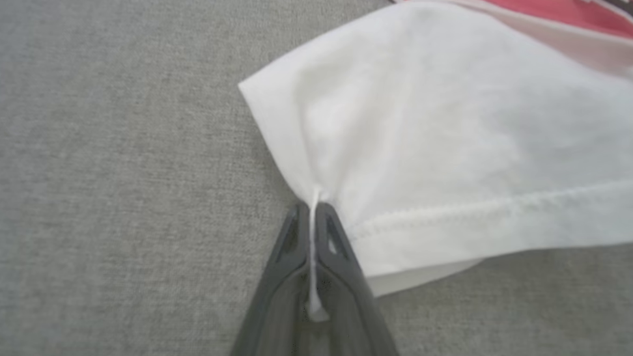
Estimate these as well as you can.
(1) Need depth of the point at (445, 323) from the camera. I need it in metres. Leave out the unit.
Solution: 0.092
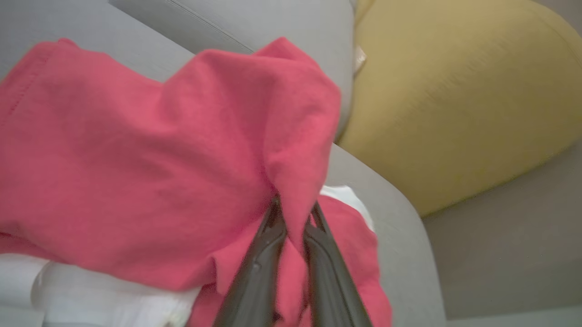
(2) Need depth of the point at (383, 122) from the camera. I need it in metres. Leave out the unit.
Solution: 0.465
